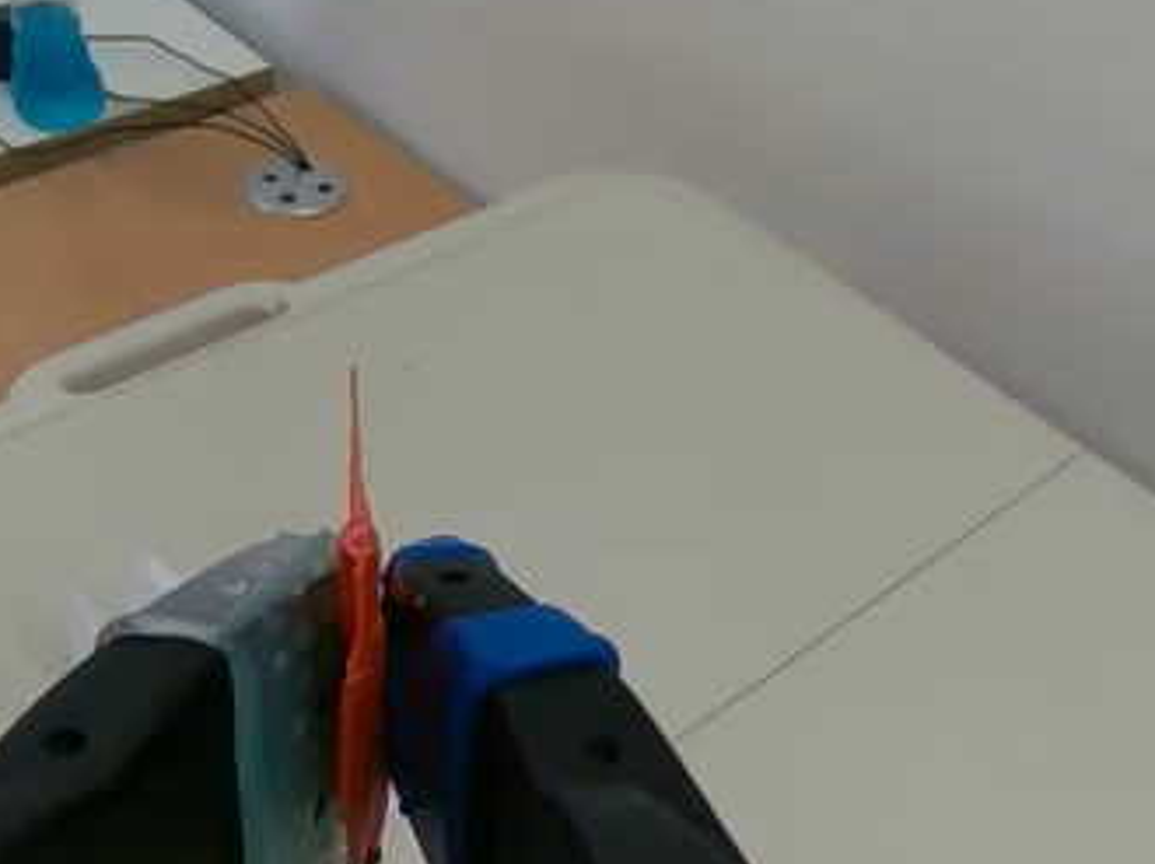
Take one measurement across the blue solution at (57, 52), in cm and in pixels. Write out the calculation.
Physical span ≈ 9.6 cm
Edge pixels: (57, 1), (57, 131)
Apparent span = 131 - 1 = 130 px
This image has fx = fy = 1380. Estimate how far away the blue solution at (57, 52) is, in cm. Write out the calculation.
Distance = focal length * physical span / apparent span = 1380 * 9.6 / 130 = 101.9 cm
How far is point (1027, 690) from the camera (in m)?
0.486
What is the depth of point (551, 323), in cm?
60.3
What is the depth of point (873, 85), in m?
0.738
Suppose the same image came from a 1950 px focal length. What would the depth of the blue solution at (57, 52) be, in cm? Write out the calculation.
Distance = focal length * physical span / apparent span = 1950 * 9.6 / 130 = 144.0 cm
